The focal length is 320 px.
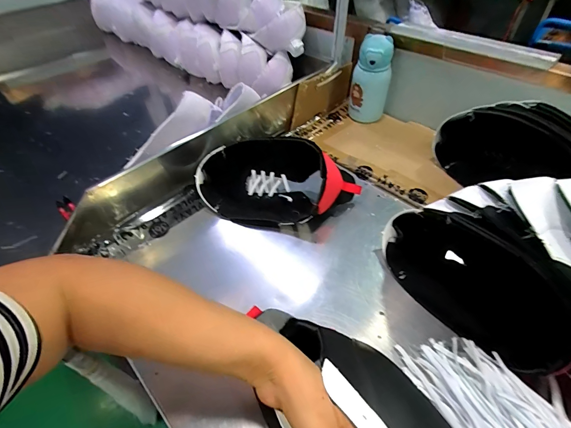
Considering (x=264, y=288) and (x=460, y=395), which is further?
(x=264, y=288)

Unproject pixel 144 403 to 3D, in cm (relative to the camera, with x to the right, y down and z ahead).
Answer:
(-39.4, 53.0, 88.4)

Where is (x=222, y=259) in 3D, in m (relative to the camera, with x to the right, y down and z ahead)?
(-0.110, 0.080, 0.552)

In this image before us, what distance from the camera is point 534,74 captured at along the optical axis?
56.1cm

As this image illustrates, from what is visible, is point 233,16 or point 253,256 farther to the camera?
point 233,16

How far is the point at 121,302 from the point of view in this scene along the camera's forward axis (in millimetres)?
263

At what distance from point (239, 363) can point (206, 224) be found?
325 mm

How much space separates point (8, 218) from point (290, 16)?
0.706 meters

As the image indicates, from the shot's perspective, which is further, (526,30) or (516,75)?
(526,30)

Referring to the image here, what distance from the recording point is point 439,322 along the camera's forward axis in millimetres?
417

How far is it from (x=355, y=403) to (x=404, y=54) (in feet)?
2.204

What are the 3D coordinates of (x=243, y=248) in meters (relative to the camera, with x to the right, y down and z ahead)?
(-0.073, 0.060, 0.545)

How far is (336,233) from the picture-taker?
54.2 centimetres

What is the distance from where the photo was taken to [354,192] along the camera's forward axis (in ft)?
1.861

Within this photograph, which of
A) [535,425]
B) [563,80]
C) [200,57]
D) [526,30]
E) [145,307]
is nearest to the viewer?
[145,307]

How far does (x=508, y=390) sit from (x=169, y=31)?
3.572 ft

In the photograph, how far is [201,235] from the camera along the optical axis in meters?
0.556

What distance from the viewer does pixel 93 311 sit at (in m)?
0.256

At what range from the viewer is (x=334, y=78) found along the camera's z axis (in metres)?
0.756

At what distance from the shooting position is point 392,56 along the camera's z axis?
653 mm

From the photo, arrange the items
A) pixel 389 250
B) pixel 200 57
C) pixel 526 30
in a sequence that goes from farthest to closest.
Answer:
pixel 526 30, pixel 200 57, pixel 389 250

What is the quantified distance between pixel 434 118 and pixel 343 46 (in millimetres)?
268

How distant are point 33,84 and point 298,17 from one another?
159.8 centimetres
